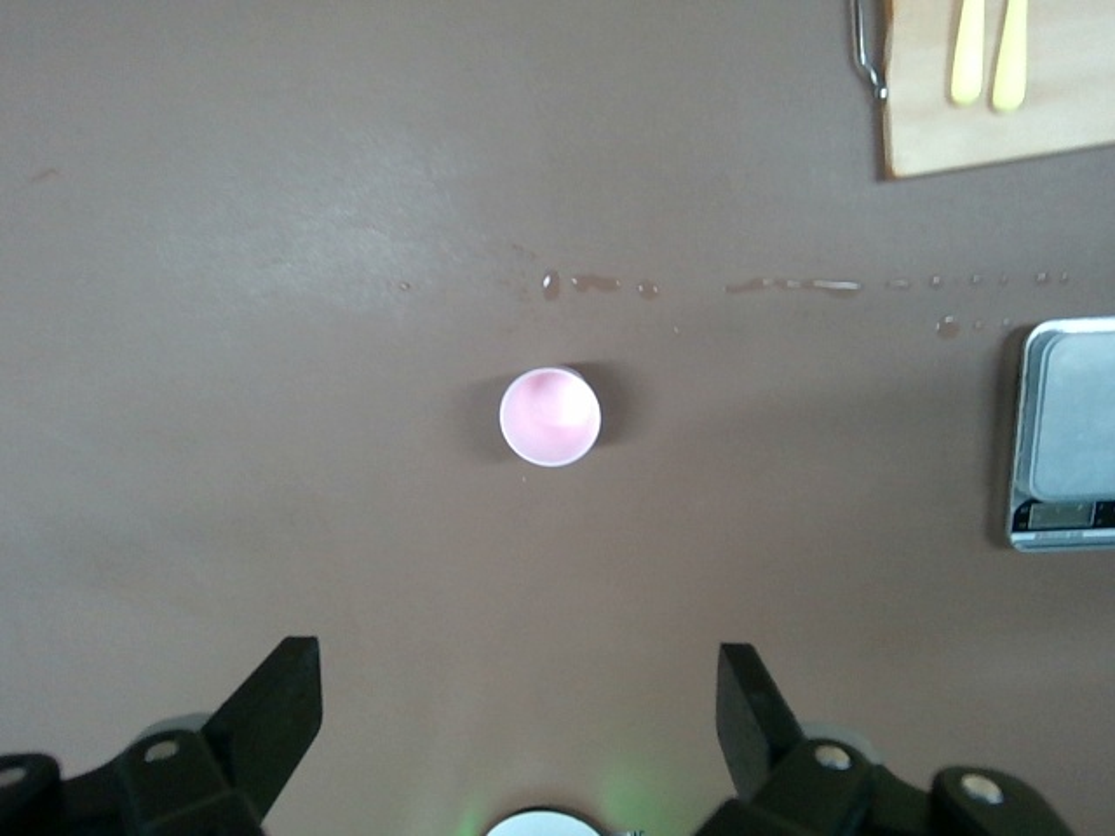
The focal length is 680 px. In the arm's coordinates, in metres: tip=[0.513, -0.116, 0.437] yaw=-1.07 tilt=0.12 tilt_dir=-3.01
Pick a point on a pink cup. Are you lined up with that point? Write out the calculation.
Pink cup: at (547, 408)
Spot straight below the gripper: (572, 397)
Gap right in the picture ≈ -0.021 m
Gap up in the picture ≈ -0.010 m
Picture right, in the arm's axes = (cos(yaw), sin(yaw)) = (cos(-1.07), sin(-1.07)) = (0.480, -0.877)
Picture up, in the arm's axes = (-sin(yaw), cos(yaw)) = (0.877, 0.480)
Move = gap right * picture right + gap up * picture up = -0.021 * (0.480, -0.877) + (-0.010) * (0.877, 0.480) = (-0.019, 0.014) m
Goal = tip + move = (0.513, -0.116) + (-0.019, 0.014) = (0.494, -0.102) m
Distance to move = sqrt((-0.019)^2 + 0.014^2) = 0.024 m
Lined up (within 0.02 m)? 0.024 >= 0.02, so no
